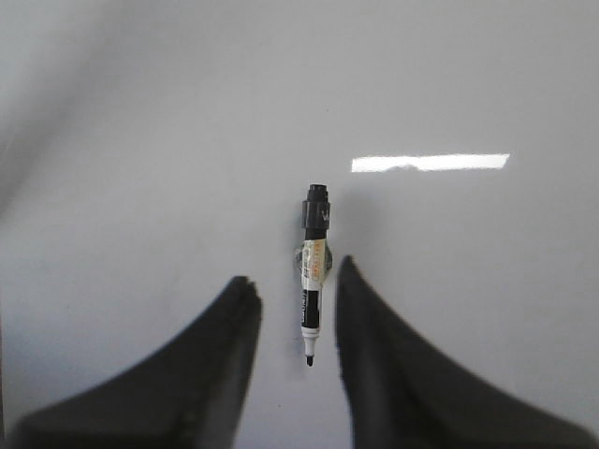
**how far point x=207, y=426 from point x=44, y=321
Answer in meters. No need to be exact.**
0.37 m.

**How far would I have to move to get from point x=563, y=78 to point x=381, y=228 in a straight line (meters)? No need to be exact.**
0.18 m.

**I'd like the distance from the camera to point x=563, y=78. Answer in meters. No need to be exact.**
0.36 m.

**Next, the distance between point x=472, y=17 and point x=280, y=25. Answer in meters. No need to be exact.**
0.15 m.

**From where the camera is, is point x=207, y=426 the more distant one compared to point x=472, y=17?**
No.

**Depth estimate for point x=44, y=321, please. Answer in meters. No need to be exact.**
0.38 m.

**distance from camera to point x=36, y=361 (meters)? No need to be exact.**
0.38 m.

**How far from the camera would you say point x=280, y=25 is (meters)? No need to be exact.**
0.37 m.

